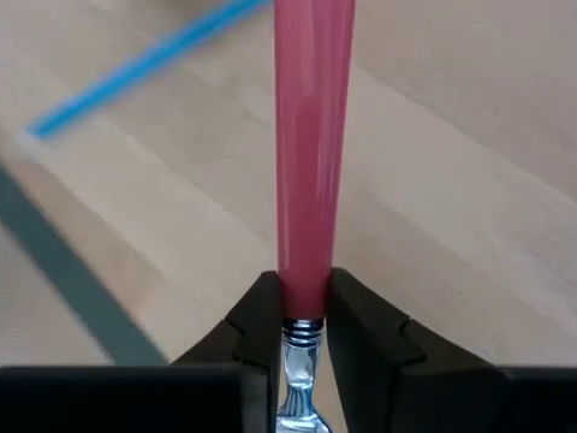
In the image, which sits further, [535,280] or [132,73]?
[132,73]

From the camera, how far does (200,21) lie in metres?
0.206

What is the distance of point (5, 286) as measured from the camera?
0.214m

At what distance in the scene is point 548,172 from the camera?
0.555 feet

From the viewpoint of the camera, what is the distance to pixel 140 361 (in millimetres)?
195

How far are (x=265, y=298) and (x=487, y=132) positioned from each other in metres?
0.140

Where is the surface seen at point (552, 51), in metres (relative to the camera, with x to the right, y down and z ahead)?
(0.112, -0.071, 0.173)

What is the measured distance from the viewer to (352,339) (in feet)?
0.254

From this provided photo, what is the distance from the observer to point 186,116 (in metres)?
0.203

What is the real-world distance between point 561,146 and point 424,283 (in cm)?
8.0

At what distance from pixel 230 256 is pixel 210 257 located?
0.40 inches

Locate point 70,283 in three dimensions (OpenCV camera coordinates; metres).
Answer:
(-0.121, 0.037, 0.207)

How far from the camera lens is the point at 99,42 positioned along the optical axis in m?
0.218

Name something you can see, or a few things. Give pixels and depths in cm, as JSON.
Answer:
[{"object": "pink-handled utensil", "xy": [311, 134], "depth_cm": 8.3}]

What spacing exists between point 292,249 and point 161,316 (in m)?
0.128

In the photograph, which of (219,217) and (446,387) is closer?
(446,387)

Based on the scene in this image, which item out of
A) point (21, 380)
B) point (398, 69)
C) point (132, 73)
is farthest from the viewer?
point (132, 73)

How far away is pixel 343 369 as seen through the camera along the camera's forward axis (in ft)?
0.277
